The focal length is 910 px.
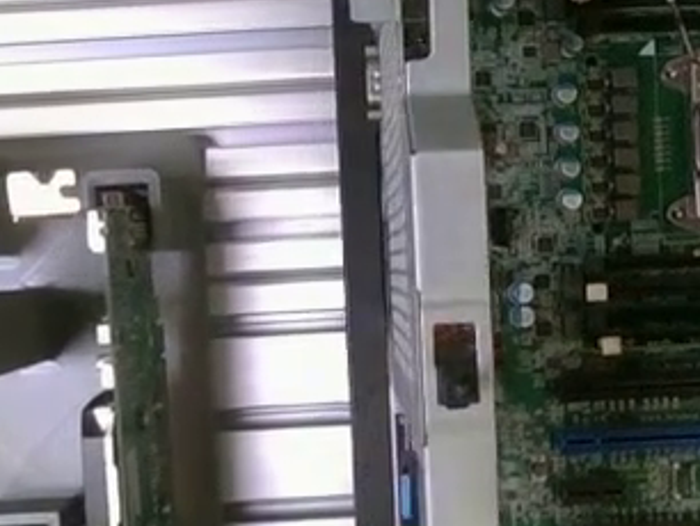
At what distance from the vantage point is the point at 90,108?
37.8 centimetres

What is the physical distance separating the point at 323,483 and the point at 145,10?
0.694ft

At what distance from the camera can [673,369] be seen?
14.10 inches

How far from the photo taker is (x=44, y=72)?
0.38 metres

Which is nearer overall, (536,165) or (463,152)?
(463,152)

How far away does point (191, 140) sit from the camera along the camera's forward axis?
376mm

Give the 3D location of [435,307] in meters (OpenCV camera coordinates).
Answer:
(0.020, 0.010, 0.208)

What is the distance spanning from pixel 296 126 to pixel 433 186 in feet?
0.59

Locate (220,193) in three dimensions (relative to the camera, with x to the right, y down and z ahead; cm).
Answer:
(-5.4, -2.9, 37.9)

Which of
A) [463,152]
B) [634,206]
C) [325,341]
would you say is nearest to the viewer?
[463,152]

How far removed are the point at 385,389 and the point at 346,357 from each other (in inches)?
0.99

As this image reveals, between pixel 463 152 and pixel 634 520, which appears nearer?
pixel 463 152

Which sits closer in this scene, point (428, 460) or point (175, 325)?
point (428, 460)

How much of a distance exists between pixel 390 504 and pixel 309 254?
107 millimetres

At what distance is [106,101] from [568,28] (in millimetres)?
191

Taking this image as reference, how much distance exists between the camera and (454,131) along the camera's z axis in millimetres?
213

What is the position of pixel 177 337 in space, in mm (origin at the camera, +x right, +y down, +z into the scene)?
(-71, 31, 372)

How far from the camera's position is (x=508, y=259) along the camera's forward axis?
0.36 metres

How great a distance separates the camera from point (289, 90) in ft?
1.24

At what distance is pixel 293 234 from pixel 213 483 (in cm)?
10.9

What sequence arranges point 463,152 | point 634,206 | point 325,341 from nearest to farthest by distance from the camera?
point 463,152
point 634,206
point 325,341

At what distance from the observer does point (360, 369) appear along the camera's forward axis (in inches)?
14.22

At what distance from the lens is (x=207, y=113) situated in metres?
0.38
